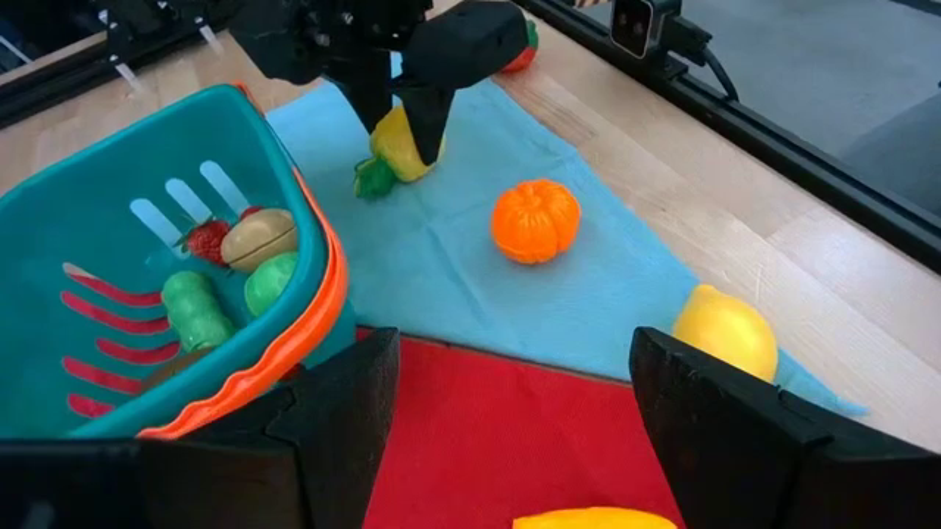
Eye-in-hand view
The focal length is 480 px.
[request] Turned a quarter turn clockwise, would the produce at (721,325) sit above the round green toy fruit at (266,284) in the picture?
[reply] no
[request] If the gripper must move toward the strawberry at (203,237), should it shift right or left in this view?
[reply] left
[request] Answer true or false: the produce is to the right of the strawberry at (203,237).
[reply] true
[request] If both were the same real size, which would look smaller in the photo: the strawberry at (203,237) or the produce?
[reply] the strawberry
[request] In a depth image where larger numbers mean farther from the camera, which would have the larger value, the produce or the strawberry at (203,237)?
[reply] the strawberry
